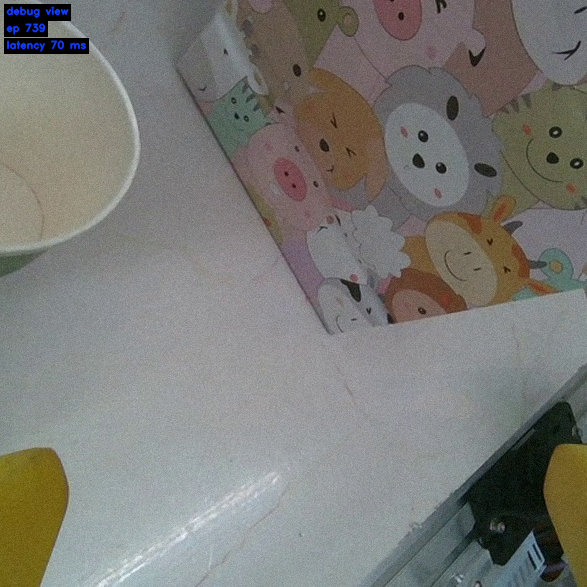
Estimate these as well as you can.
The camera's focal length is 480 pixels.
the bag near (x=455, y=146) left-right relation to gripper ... right
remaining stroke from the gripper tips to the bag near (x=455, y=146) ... 0.154 m
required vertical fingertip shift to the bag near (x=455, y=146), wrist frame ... up by 0.038 m
